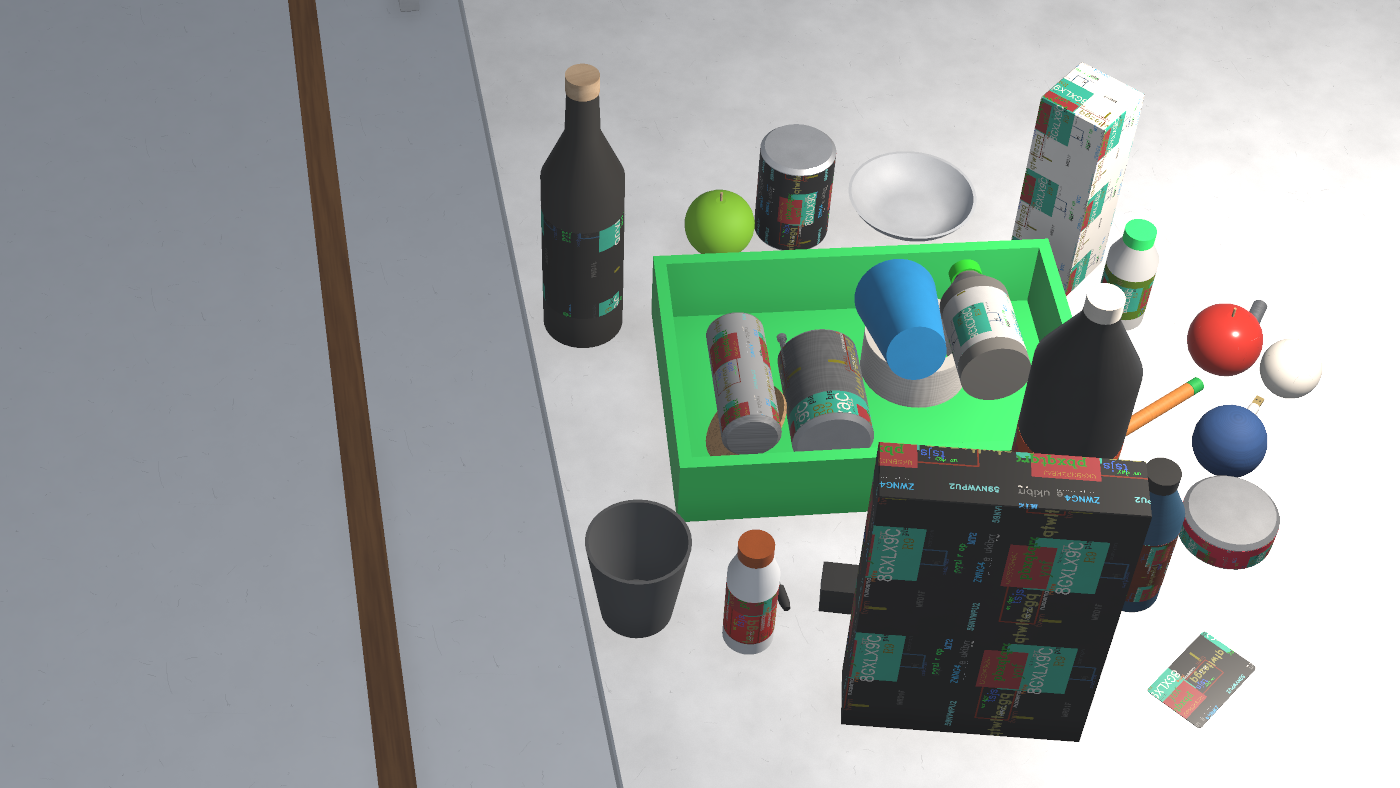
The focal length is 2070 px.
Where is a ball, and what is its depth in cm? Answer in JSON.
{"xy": [1291, 368], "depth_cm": 192.3}
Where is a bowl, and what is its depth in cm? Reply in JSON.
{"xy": [912, 195], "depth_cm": 212.6}
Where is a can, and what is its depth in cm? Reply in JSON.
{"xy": [1229, 522], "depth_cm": 181.5}
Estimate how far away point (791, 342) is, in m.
1.90
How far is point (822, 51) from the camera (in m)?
2.28
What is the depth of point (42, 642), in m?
2.82
